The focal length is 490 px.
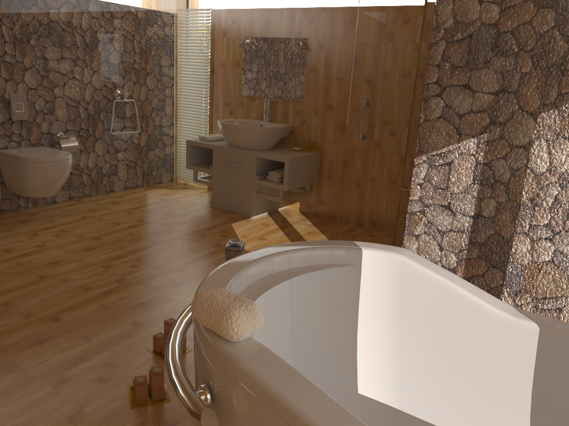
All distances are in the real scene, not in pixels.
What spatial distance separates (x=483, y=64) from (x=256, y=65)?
8.52 feet

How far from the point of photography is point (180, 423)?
5.75 ft

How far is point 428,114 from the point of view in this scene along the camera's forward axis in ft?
8.04

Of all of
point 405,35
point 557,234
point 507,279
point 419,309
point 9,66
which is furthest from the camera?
point 9,66

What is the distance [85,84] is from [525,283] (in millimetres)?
3740

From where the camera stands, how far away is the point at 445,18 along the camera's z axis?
7.60 feet

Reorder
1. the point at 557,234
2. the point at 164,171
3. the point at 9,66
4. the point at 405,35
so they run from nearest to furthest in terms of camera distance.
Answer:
the point at 557,234
the point at 405,35
the point at 9,66
the point at 164,171

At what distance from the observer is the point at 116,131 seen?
15.2 ft

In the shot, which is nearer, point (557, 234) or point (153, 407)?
point (153, 407)

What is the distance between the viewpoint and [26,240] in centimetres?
339

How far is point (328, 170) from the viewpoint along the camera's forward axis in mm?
4279

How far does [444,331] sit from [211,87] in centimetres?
389

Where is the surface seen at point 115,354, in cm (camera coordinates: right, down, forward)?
(-73, 62, 214)

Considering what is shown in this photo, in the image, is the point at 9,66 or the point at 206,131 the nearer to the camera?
the point at 9,66

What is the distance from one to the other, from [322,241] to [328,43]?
9.33 feet

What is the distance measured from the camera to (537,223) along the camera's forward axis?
2262 mm

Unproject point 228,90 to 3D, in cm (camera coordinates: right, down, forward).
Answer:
(-54, -118, 474)

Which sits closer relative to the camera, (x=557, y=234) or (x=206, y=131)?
(x=557, y=234)

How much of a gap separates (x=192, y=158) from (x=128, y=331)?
2473 millimetres

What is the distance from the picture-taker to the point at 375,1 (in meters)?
3.05

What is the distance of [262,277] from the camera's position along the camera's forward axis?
4.75ft

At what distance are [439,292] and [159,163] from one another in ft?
13.5

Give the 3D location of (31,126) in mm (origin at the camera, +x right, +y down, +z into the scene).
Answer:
(-2026, -696, 3944)
